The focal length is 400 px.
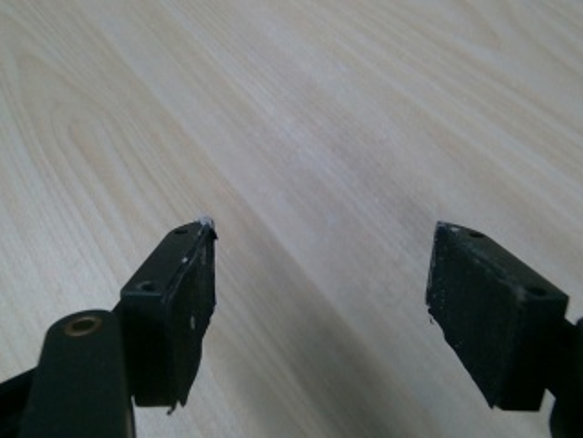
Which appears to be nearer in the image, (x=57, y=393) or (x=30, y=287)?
(x=57, y=393)

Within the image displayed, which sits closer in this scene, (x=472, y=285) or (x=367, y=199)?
(x=472, y=285)

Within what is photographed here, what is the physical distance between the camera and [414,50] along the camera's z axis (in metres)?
0.18

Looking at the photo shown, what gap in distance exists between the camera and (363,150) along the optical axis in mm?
160

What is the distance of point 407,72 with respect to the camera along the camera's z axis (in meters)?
0.17

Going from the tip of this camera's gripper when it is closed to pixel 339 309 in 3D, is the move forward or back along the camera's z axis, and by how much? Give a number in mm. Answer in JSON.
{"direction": "forward", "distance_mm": 26}

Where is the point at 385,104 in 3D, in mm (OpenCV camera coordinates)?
(40, -48, 168)

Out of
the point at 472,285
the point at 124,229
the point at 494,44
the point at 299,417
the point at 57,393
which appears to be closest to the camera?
the point at 57,393

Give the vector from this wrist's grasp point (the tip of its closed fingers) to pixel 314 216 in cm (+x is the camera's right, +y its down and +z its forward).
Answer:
(0.2, -0.7, 3.9)

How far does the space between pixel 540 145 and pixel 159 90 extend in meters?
0.16

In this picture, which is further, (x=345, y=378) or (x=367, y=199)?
(x=367, y=199)

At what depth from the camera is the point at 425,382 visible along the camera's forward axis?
129mm

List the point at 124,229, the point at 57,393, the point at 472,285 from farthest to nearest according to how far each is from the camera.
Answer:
the point at 124,229
the point at 472,285
the point at 57,393

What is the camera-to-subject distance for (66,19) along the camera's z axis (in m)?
0.19

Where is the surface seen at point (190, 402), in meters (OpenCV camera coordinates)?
(-0.033, 0.060, 0.129)

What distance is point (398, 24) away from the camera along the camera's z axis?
18.4 centimetres

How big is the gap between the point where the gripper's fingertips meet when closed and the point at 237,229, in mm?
47

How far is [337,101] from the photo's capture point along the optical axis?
17.0 cm

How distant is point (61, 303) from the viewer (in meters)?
0.14

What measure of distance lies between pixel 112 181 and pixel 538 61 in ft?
0.62

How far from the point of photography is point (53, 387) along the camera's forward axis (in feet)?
0.17

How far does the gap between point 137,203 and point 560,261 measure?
0.16 meters

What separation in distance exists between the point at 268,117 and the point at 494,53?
0.342 ft

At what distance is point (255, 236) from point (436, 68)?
4.27 inches

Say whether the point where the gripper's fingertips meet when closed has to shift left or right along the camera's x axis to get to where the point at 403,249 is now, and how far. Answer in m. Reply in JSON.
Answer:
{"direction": "right", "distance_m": 0.034}

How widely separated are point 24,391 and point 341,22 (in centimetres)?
18.4

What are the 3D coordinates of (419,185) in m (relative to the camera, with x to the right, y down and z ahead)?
(0.050, -0.013, 0.154)
